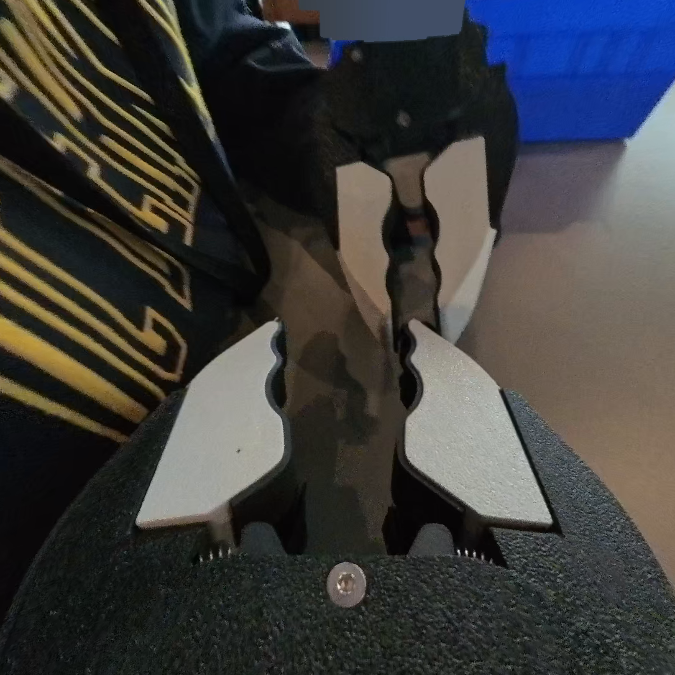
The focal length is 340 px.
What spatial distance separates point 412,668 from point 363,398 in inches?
5.53

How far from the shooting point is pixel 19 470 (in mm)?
78

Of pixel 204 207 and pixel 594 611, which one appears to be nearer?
pixel 594 611

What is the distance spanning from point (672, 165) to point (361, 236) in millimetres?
326

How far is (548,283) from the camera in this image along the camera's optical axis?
0.722 ft

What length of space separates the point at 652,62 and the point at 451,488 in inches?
15.05

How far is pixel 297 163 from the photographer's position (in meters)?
0.26

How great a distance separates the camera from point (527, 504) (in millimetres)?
60

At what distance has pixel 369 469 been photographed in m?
0.16

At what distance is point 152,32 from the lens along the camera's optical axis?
0.15 meters

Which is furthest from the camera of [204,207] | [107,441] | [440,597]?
[204,207]

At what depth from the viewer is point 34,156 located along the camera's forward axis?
0.09m

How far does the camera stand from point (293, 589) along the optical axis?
4.6 cm

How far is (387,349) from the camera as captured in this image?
0.16 meters

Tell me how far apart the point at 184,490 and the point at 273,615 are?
0.101 feet

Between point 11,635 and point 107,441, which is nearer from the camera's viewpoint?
point 11,635

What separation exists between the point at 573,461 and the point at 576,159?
1.131 ft

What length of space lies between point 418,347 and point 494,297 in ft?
0.44

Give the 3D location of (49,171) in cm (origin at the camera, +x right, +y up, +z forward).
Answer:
(-7.8, 4.4, 9.6)

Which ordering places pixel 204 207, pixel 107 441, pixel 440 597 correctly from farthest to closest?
1. pixel 204 207
2. pixel 107 441
3. pixel 440 597

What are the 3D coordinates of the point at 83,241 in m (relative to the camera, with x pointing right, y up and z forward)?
(-0.073, 0.027, 0.101)

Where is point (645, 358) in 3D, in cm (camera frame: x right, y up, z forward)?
(17.3, -1.2, 18.4)
